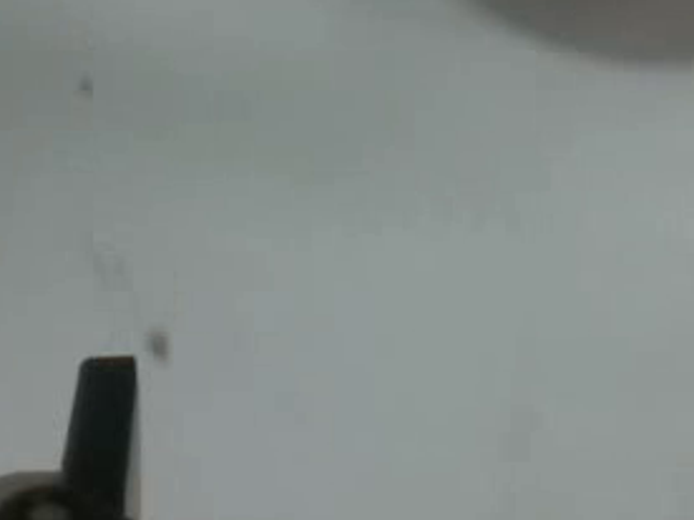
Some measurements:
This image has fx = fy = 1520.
Distance of the point at x=403, y=307 from the lens? Roughly is fine.
16 inches.
More than 30 inches between the camera and the point at x=315, y=393? Write 1 for yes and 0 for no.
0
Guess how far the point at x=101, y=151 is from the lens. Roughly is fine.
16 inches.
Could you estimate how far the point at x=308, y=177 is from the camera? Roughly is fine.
16 inches.
Need depth of the point at x=240, y=139 from the camera. Roughly is fine.
16 inches.
How far is the point at x=31, y=6 from where the picture was taken? Roughly is fine.
17 inches.
If you measured straight from the point at x=31, y=6 to the point at x=308, y=177 with a ruler, what would you get? Roughly is fine.
4 inches.
